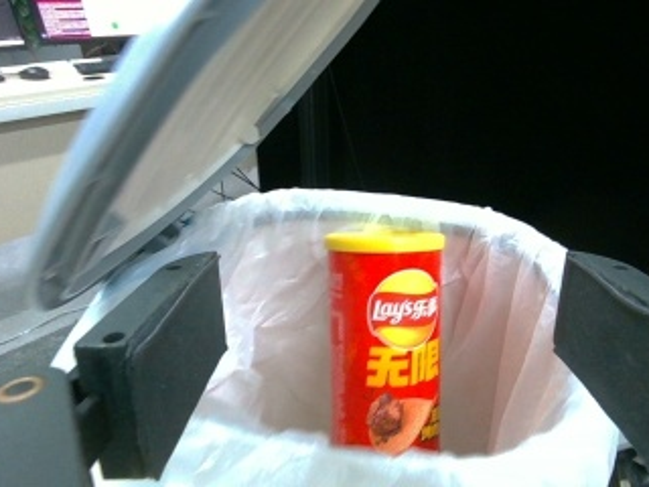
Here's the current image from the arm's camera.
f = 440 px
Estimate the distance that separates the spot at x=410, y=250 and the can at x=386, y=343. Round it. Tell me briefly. Estimated: 5 cm.
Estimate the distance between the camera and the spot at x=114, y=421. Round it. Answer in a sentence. Its depth is about 7 cm.
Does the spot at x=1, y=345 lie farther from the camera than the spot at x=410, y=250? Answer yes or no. yes
